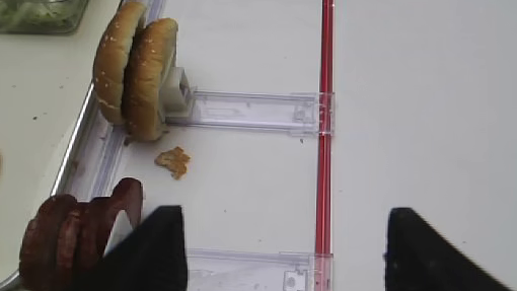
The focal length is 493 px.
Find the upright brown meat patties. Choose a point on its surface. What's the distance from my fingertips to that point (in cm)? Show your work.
Where the fingertips would meet: at (286, 245), depth ≈ 11.9 cm
Upright brown meat patties: at (74, 231), depth ≈ 28.5 cm
Forward = object depth − fingertip depth = 28.5 − 11.9 = 16.6 cm
Right of the fingertips ≈ -12.1 cm
Down from the fingertips ≈ 3.8 cm
Distance = √(forward² + right² + down²) = √(16.6² + (-12.1)² + 3.8²) = 20.9 cm
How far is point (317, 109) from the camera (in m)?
0.404
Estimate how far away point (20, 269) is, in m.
0.268
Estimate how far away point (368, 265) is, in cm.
10.8
